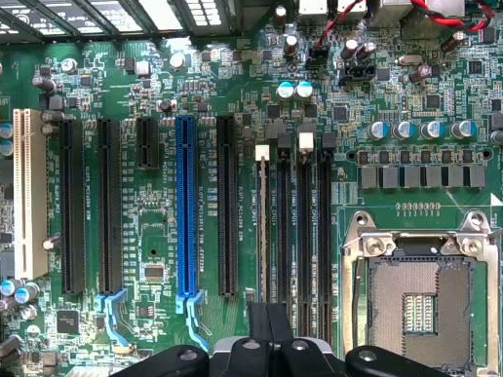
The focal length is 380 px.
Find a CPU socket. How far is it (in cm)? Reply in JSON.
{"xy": [428, 308], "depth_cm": 19.1}
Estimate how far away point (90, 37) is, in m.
0.201
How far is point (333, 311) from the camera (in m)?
0.195
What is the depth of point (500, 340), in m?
0.189
